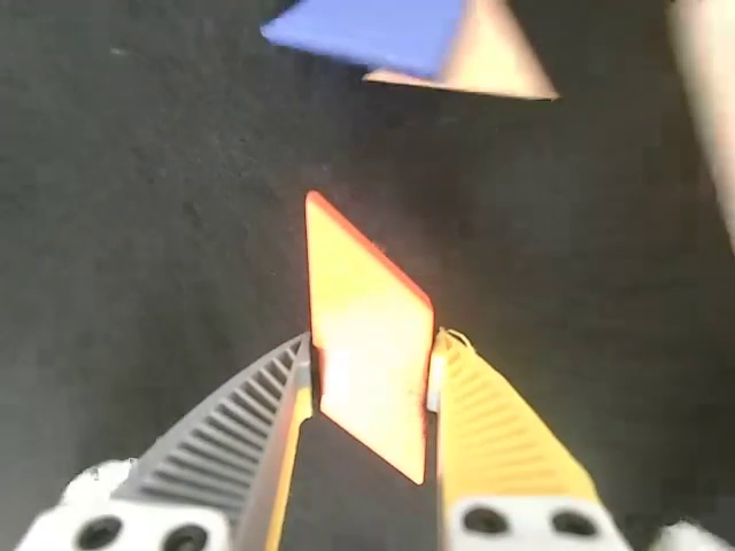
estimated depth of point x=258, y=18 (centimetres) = 14.3
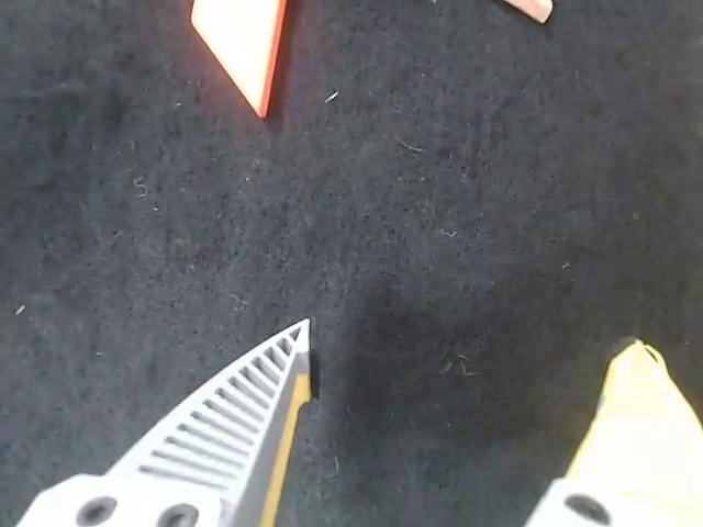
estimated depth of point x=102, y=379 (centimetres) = 15.0
